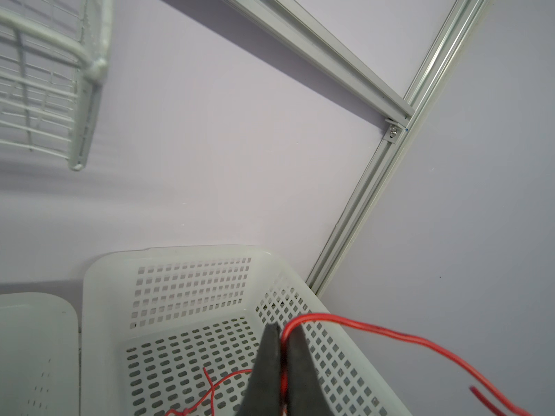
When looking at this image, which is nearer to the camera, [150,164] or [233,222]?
[150,164]

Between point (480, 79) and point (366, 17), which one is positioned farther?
point (480, 79)

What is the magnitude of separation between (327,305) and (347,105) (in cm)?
38.9

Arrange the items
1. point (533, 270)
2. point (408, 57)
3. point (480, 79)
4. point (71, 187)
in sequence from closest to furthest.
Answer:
point (71, 187) < point (533, 270) < point (480, 79) < point (408, 57)

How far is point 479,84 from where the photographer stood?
1.158 feet

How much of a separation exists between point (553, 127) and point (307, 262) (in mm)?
436

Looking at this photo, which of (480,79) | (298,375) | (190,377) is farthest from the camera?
(480,79)

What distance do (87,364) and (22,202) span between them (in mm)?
147

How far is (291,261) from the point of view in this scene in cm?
51.3

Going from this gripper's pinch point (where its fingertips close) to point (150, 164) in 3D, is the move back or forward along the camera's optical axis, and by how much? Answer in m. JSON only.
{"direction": "forward", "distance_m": 0.165}

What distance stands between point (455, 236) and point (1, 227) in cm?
55.0

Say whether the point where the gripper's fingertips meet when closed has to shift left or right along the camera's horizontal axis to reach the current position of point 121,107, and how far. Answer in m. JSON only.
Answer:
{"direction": "left", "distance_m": 0.147}

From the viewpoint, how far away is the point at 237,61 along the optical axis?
0.842 feet

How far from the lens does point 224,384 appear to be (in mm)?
288

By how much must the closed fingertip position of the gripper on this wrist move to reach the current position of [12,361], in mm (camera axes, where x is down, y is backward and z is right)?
(61, -88, -204)

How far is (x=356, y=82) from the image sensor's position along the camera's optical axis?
320 millimetres

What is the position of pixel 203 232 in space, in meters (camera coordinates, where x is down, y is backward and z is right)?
(0.033, -0.346, -0.109)

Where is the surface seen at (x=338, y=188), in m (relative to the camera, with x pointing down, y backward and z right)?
(-0.038, -0.478, 0.124)

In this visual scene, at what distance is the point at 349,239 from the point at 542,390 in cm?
30.9

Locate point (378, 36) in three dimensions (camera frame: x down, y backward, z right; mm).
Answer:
(-232, -336, 146)

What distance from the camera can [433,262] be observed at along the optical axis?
38.6 centimetres

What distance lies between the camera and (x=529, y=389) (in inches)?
11.84

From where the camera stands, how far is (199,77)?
0.801 feet

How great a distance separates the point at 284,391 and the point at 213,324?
32.9 centimetres

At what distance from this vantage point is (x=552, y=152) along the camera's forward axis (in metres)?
0.297

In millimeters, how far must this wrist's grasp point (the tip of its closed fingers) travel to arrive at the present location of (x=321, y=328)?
241

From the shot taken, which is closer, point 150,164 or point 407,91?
point 150,164
